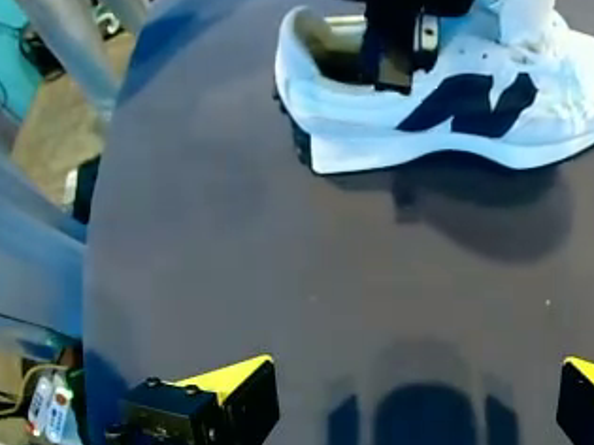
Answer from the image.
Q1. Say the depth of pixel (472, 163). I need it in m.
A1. approximately 0.282 m

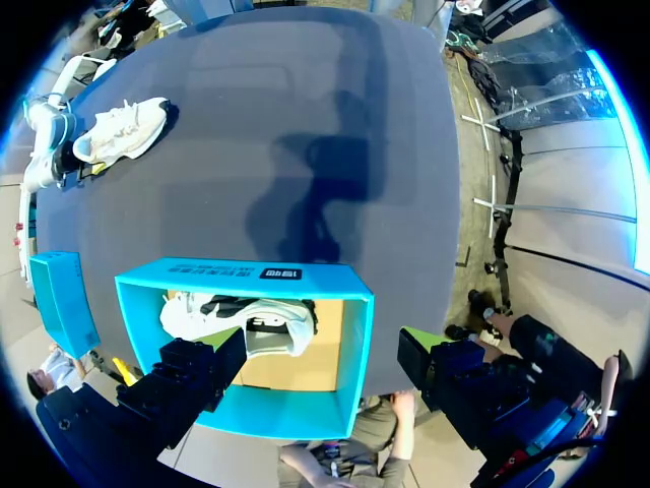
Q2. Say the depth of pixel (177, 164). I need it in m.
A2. approximately 0.318 m

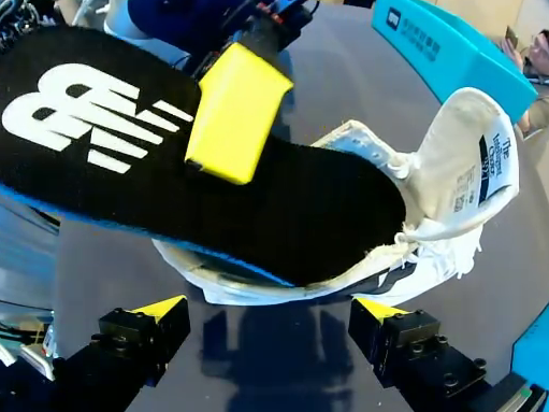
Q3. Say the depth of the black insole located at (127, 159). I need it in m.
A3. approximately 0.050 m

